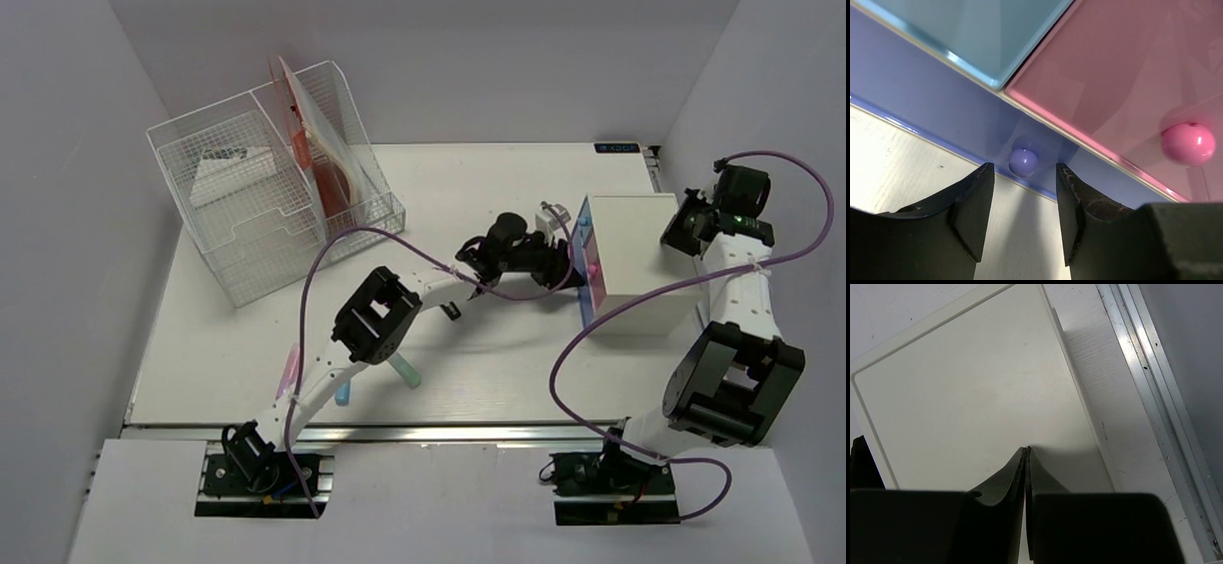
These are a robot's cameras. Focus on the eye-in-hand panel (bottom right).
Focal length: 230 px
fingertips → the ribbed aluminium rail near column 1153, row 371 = 23 centimeters.
